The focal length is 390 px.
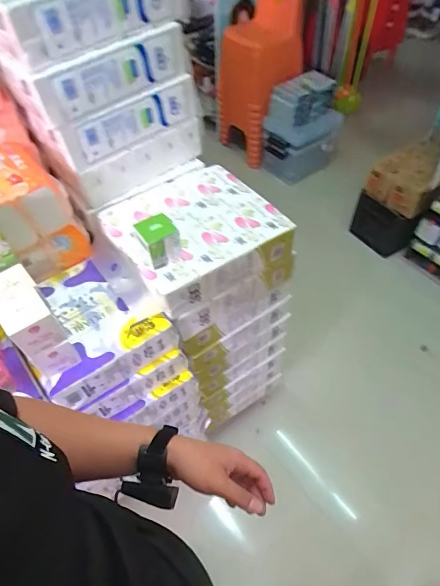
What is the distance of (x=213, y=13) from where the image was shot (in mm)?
2189

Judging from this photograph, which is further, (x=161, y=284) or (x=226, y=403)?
(x=226, y=403)

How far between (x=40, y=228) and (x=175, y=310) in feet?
1.045

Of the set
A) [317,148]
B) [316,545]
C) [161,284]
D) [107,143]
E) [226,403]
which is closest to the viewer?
[161,284]

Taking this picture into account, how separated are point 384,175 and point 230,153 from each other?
97.8 cm

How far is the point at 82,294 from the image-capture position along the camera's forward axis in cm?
86.9

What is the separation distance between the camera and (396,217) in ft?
6.375

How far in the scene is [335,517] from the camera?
174.1cm

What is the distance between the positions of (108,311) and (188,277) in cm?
19.1

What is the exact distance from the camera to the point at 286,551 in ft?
5.590

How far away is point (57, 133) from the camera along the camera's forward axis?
81.3 cm

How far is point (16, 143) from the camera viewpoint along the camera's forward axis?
2.863 ft

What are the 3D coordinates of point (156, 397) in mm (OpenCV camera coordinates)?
(-150, 255, 892)

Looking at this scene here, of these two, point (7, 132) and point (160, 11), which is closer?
point (160, 11)

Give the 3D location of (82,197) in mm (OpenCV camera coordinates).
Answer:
(-307, -203, 923)

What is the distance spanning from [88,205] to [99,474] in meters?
0.639

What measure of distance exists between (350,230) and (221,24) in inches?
47.82

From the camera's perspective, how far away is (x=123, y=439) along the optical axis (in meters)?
0.469

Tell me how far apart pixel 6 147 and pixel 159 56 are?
0.360 meters

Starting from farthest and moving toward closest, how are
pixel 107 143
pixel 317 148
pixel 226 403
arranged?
pixel 317 148 > pixel 226 403 > pixel 107 143

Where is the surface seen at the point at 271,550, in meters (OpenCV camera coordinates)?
(0.258, 1.288, 1.739)

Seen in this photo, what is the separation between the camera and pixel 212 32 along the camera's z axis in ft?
7.367

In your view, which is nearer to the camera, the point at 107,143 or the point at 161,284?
the point at 161,284
